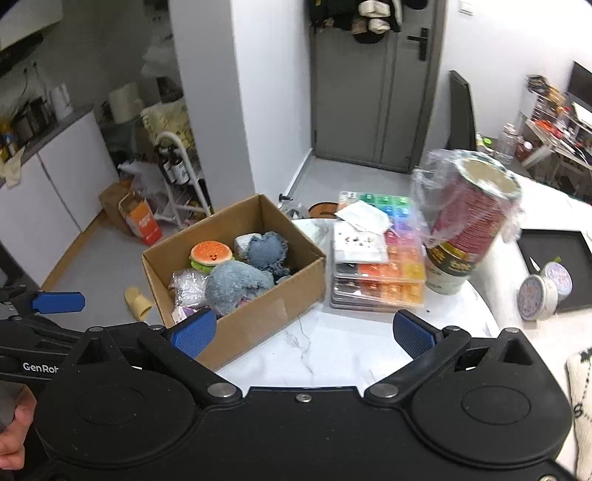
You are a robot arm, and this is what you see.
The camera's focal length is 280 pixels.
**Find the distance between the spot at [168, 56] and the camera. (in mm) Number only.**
847

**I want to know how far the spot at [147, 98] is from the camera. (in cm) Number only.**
164.5

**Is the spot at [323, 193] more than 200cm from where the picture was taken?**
No

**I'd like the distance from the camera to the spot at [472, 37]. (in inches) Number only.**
40.3

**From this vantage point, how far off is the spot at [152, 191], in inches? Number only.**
52.2

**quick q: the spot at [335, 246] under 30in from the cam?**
Yes

